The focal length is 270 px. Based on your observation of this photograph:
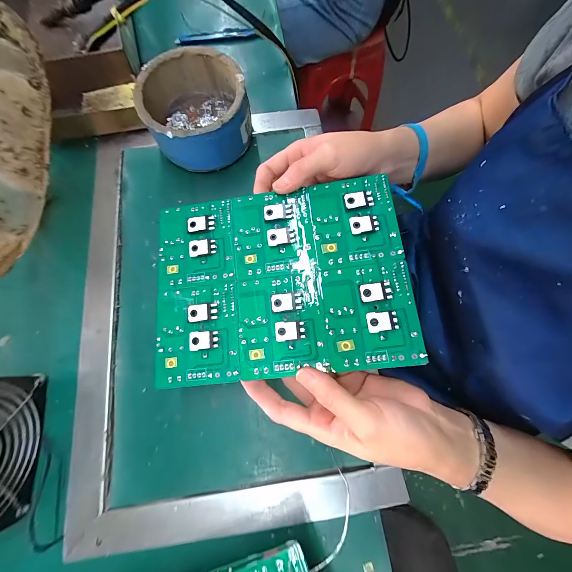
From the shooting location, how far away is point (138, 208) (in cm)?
32.9

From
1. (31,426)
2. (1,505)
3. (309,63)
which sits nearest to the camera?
(1,505)

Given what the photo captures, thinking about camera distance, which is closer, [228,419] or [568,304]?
[568,304]

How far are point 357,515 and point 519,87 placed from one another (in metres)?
0.409

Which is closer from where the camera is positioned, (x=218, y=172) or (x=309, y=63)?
(x=218, y=172)

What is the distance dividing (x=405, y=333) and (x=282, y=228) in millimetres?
134

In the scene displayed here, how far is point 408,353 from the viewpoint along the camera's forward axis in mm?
204

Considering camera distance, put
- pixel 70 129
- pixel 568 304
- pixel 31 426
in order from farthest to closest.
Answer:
pixel 70 129, pixel 31 426, pixel 568 304

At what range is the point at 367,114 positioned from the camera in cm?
113.5

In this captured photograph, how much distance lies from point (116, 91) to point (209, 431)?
1.384 ft

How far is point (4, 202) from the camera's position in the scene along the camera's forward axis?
0.946 feet

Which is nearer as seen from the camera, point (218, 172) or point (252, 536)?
point (252, 536)

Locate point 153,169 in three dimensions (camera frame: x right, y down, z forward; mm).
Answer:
(-170, -150, 343)

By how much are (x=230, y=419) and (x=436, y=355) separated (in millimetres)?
244

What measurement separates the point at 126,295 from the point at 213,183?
174 millimetres

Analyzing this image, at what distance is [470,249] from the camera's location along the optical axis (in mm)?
226

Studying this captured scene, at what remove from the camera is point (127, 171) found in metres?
0.339

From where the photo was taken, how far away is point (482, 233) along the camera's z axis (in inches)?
8.41

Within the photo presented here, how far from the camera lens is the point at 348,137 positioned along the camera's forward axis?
245 millimetres

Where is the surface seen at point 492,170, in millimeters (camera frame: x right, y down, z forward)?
(161, -90, 209)

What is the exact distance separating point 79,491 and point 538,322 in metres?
0.394

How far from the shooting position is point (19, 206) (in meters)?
0.296

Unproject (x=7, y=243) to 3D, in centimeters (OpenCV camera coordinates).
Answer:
(-28.4, -4.3, 27.2)
